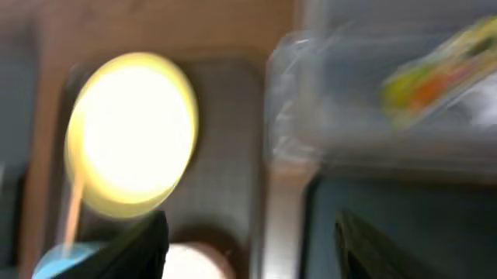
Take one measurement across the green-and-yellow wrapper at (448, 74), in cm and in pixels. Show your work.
Real size: about 4.5 cm
Opposite edges: (433, 51), (460, 93)
Size in the image = sqrt((460 - 433)^2 + (93 - 51)^2) = 50 px
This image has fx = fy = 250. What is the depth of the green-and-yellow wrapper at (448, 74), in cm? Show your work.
Distance from the camera = focal length * real size / size in the image = 250 * 4.5 / 50 = 22.5 cm
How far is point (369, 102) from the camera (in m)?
0.243
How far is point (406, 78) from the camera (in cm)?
23.7
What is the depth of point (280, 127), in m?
0.277
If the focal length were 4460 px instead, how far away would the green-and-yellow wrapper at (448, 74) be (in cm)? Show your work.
Distance from the camera = focal length * real size / size in the image = 4460 * 4.5 / 50 = 401.4 cm
